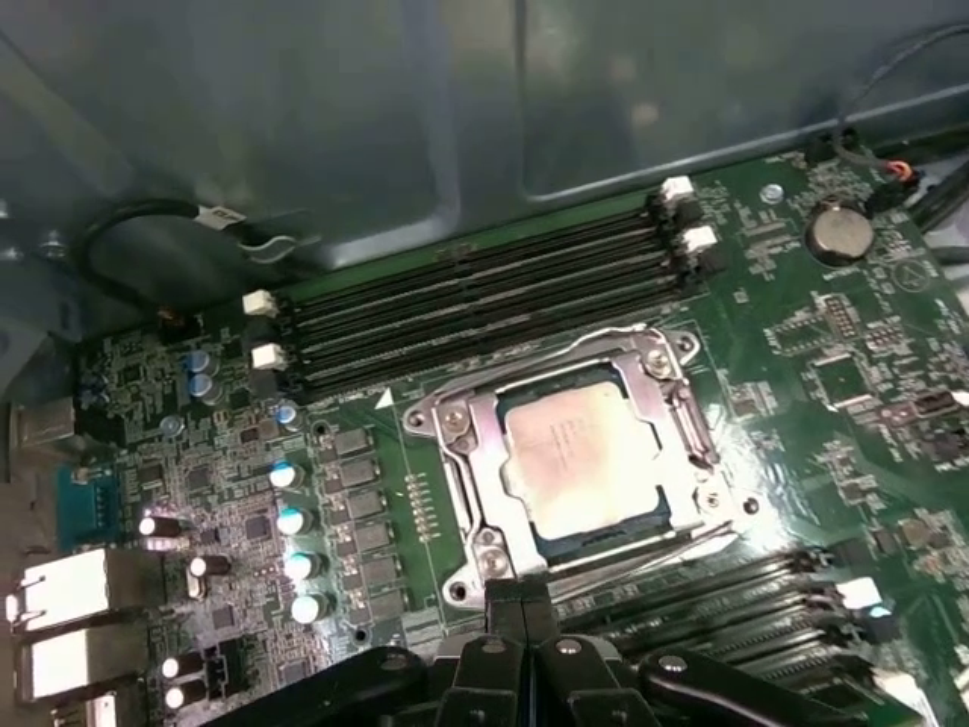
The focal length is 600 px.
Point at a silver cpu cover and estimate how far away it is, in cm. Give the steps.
Location: (586, 455)
Endpoints: (451, 494), (707, 430)
Apparent size = √((707 − 451)² + (494 − 430)²) = 264 px
True size ≈ 8.3 cm
Depth = focal length × true size / apparent size = 600 × 8.3 / 264 = 18.9 cm
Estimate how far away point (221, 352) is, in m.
0.212
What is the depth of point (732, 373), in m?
0.200
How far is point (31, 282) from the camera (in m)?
0.162
